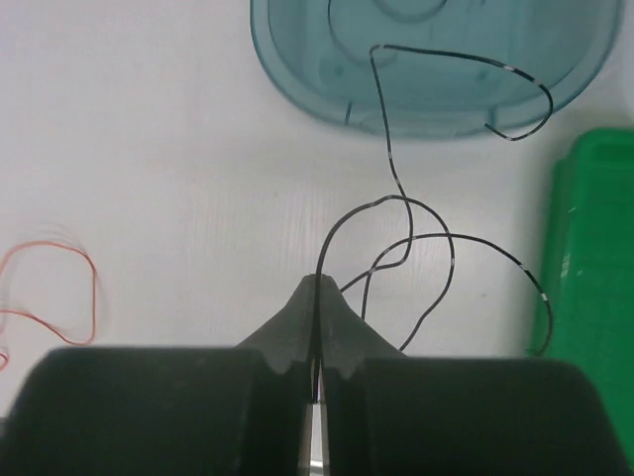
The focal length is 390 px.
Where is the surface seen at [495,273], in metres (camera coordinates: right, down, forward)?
(0.168, 0.029, 0.364)

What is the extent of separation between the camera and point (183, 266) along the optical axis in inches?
15.49

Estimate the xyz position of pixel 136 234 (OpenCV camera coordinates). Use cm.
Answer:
(-18.8, -0.8, 39.6)

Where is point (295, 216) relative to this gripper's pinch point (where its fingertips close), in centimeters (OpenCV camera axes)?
(-2.1, -4.3, 23.0)

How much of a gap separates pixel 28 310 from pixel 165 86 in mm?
277

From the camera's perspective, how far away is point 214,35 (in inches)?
14.77

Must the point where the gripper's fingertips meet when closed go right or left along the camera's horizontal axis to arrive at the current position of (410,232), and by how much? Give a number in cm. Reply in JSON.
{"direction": "right", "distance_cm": 8.9}

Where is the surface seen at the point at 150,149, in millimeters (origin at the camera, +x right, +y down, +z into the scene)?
(-172, -95, 390)

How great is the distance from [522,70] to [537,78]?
0.082ft

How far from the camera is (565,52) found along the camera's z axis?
0.932ft

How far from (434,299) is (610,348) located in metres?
0.16

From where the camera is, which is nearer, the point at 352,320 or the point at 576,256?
the point at 352,320

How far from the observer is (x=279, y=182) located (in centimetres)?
37.9

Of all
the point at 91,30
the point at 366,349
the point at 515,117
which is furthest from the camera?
the point at 91,30

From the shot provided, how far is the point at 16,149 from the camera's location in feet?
1.31

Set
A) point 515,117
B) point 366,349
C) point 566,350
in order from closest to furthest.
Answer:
point 366,349, point 515,117, point 566,350

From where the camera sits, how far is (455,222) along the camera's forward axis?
365mm

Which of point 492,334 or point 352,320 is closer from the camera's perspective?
point 352,320

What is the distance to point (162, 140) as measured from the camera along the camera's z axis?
38.7 cm

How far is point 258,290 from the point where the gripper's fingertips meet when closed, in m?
0.25

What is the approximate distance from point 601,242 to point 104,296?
488 mm

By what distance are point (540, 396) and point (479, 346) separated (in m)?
0.38

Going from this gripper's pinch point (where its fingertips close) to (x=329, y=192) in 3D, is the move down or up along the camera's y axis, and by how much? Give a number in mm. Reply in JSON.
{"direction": "up", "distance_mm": 66}

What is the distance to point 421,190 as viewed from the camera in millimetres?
366

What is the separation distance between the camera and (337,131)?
0.37 metres

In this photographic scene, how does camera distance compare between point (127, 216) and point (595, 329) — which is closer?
point (595, 329)

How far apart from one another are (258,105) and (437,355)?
30.0 centimetres
